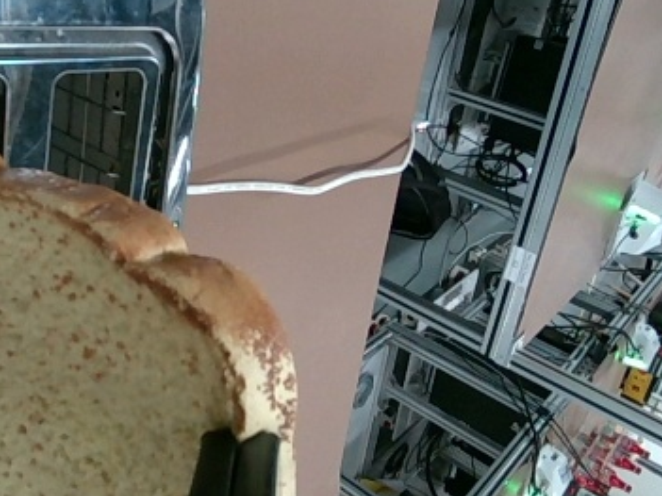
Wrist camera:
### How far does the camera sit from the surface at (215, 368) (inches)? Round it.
Roughly 6 in from the viewpoint.

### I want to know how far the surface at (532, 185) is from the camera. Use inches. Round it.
Close to 57 in.

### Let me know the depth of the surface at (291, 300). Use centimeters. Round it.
It's about 75 cm away.

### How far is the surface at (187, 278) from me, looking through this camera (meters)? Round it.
It's 0.16 m away.

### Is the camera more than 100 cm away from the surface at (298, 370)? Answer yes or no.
no

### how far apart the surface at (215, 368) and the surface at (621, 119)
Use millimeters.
That's roughly 1580 mm.

